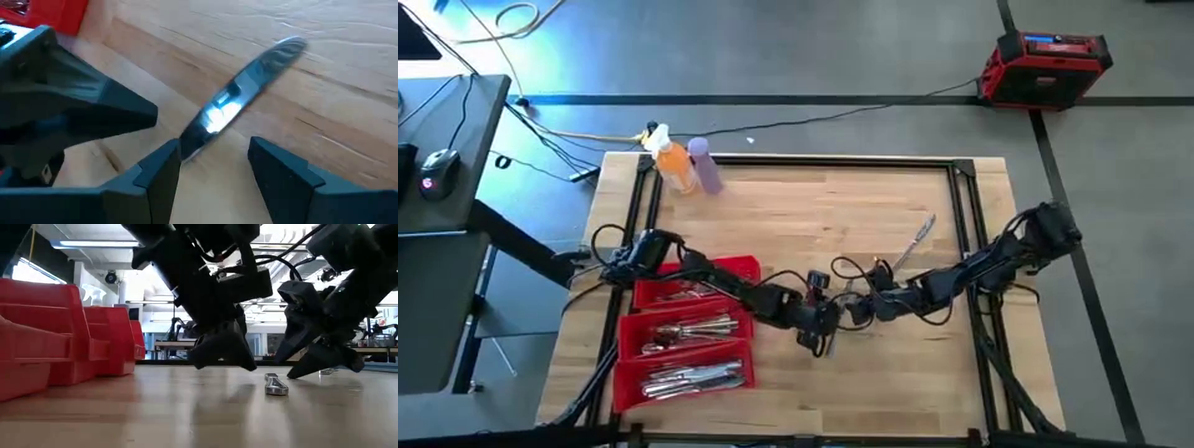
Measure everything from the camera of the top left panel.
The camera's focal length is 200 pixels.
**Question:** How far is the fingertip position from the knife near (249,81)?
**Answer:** 4.0 centimetres

